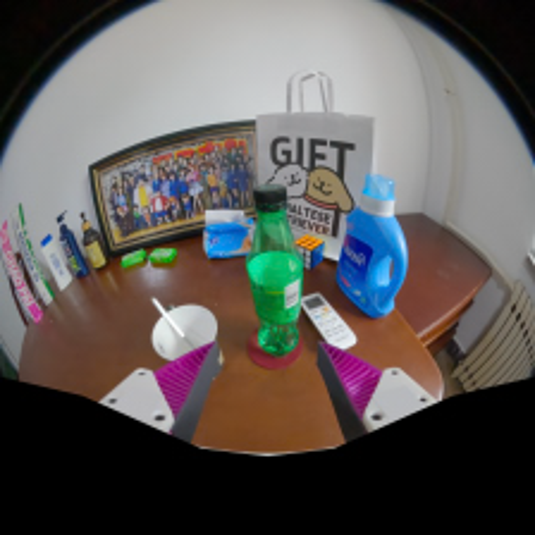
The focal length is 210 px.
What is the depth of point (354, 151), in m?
0.332
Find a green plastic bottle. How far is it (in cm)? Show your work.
Location: (273, 263)
Endpoints: (247, 269), (302, 269)
Size in the image = 302 - 247 = 55 px
True size: about 5.6 cm
Distance from the camera = focal length * true size / size in the image = 210 * 5.6 / 55 = 21.4 cm
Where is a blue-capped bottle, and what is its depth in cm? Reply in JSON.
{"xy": [373, 240], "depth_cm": 30.0}
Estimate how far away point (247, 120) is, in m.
0.527
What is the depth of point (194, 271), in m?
0.506
